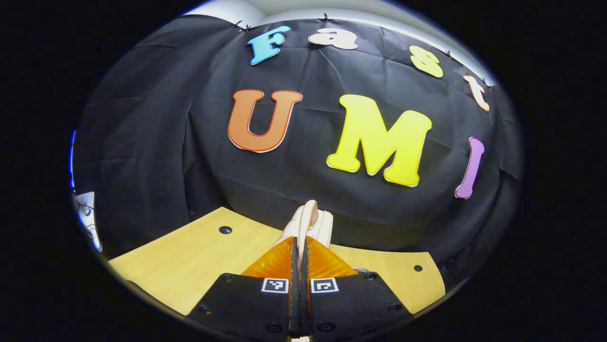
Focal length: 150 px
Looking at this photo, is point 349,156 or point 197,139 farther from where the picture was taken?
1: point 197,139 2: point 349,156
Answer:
1
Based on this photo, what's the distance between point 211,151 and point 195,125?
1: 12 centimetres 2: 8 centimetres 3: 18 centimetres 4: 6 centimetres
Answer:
3
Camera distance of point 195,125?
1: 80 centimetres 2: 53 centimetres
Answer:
2
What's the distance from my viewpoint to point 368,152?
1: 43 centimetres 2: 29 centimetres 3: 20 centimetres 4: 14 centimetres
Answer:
1
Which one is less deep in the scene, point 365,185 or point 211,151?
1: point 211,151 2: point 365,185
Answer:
2
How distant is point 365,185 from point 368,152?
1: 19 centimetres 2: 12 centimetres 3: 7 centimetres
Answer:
2
